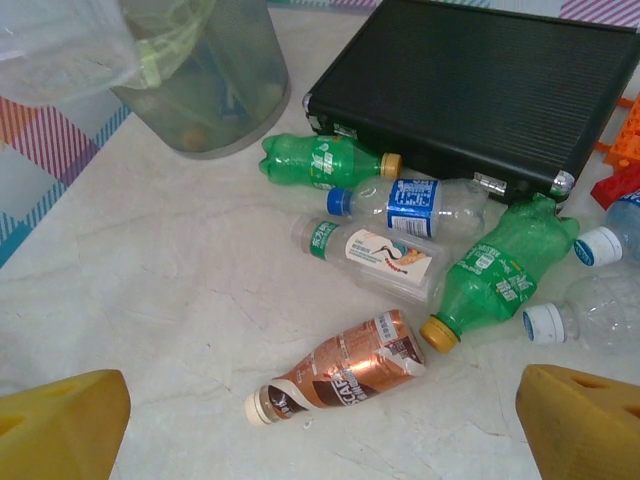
Pick the one farther from the gripper's fingertips: the black case at 470,90 or the crushed green bottle at 500,265?
(A) the crushed green bottle
(B) the black case
Answer: B
Please identify whether the brown bottle at 340,375 or the blue-labelled bottle at 410,205 is farther from the gripper's fingertips.
(A) the blue-labelled bottle
(B) the brown bottle
Answer: A
Quick question: if the gripper goes left, does it move away from the white label?
(A) Yes
(B) No
Answer: A
To be placed on the brown bottle at 340,375, does the white label have to go down or up in the frame?
(A) down
(B) up
Answer: A
